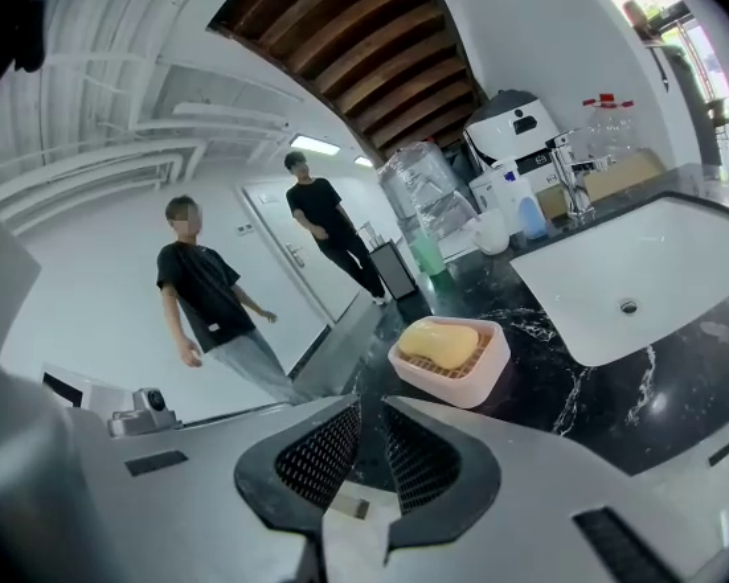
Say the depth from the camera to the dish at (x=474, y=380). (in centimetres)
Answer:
about 14.1 centimetres
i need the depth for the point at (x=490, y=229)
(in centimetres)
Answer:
about 34.0 centimetres
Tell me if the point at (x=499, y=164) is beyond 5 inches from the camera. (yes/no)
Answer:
yes
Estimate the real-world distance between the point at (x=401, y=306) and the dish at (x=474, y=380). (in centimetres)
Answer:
about 28.3 centimetres
